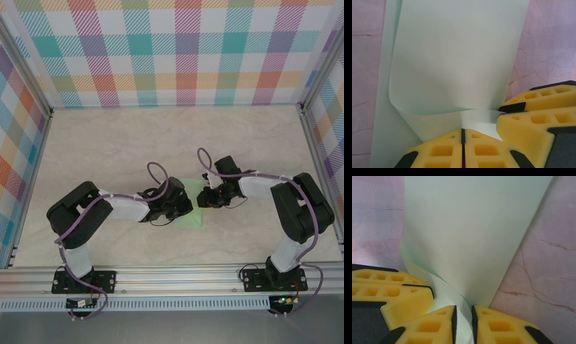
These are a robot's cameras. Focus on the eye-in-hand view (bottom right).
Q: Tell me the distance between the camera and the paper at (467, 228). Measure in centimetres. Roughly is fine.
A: The camera's distance to the paper at (467, 228) comes out to 8 centimeters.
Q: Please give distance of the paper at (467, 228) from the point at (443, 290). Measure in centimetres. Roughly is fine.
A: The distance of the paper at (467, 228) from the point at (443, 290) is about 5 centimeters.
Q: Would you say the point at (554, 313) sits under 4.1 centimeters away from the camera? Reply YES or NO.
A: NO
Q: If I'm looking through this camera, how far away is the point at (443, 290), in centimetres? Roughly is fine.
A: In camera coordinates, the point at (443, 290) has a depth of 11 centimeters.
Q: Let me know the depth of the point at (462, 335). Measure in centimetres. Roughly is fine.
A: From the lens, the point at (462, 335) is about 11 centimeters away.
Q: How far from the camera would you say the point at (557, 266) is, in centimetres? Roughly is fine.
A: The photo places the point at (557, 266) at a depth of 6 centimeters.
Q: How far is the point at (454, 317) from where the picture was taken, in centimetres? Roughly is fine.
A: Measured from the camera, the point at (454, 317) is 8 centimeters away.
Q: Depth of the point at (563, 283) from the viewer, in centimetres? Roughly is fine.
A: In camera coordinates, the point at (563, 283) has a depth of 6 centimeters.
